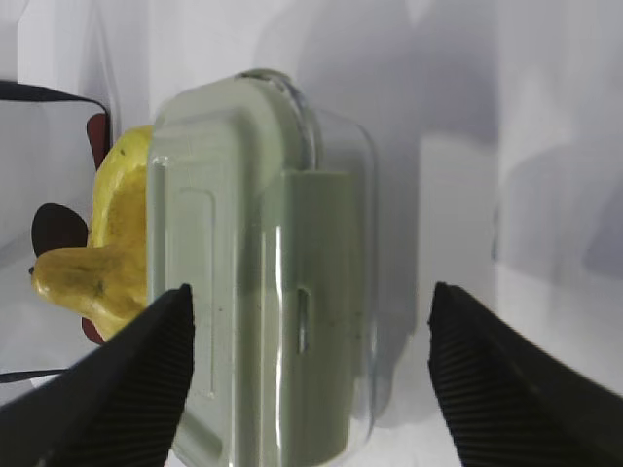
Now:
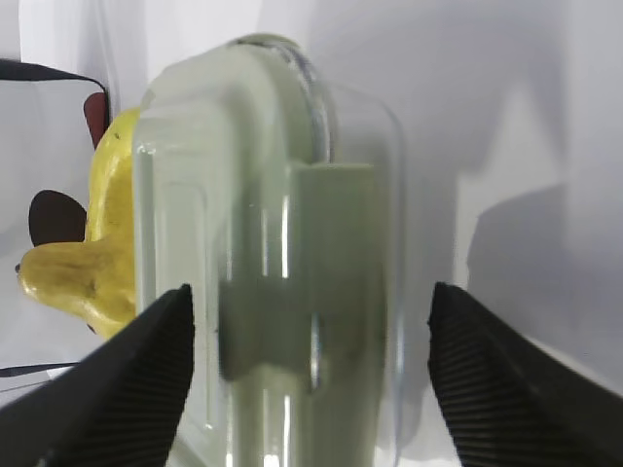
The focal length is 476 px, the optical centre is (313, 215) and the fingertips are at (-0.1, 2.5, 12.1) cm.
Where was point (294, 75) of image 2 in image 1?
[288, 102]
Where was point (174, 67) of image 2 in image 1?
[187, 93]
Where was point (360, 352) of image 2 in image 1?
[339, 323]
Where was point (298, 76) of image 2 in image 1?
[291, 102]
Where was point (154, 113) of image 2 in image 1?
[167, 132]
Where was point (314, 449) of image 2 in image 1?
[304, 400]
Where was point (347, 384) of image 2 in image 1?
[329, 349]
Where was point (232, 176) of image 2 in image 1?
[240, 180]
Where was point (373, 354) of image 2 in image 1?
[349, 326]
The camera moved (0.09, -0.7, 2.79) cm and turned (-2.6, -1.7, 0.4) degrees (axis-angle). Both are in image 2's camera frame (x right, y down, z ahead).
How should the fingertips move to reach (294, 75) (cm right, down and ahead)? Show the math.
Match in image 1: (288, 102)
Lens distortion: small
With the camera's turn undone = (288, 102) rotated by (2.6, 1.7, -0.4) degrees = (301, 79)
Shift in x = 301 - 294 = 7 px, too small to triangulate
Depth by eye ~ 10.6 cm
Right of the camera = (x - centre x) * depth / focal length = (294 - 313) * 10.6 / 476 = -0.4 cm
Down from the camera = (y - centre y) * depth / focal length = (75 - 215) * 10.6 / 476 = -3.1 cm
From the fingertips = (right, down, depth) - fingertips = (-0.4, -3.1, 10.6) - (-0.1, 2.5, 12.1) = (-0.3, -5.6, -1.5) cm
Would closing now pinch that exact spot? no
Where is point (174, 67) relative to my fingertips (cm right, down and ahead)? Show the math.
Match in image 1: (187, 93)
Lens distortion: small
With the camera's turn undone = (187, 93) rotated by (2.6, 1.7, -0.4) degrees = (200, 72)
Shift in x = 200 - 174 = 26 px
Pixels from centre = 200 - 313 = -113 px
Depth = (focal length * move right - pixels from centre * move ahead) / shift = (476 * 0.09 - (-113) * 2.79) / 26 = (42.84 - (-315.27)) / 26 = 358.11 / 26 = 13.8 cm
Right of the camera = (x - centre x) * depth / focal length = (174 - 313) * 13.8 / 476 = -4.0 cm
Down from the camera = (y - centre y) * depth / focal length = (67 - 215) * 13.8 / 476 = -4.3 cm
From the fingertips = (right, down, depth) - fingertips = (-4.0, -4.3, 13.8) - (-0.1, 2.5, 12.1) = (-3.9, -6.8, 1.7) cm
Would closing now pinch that exact spot? no
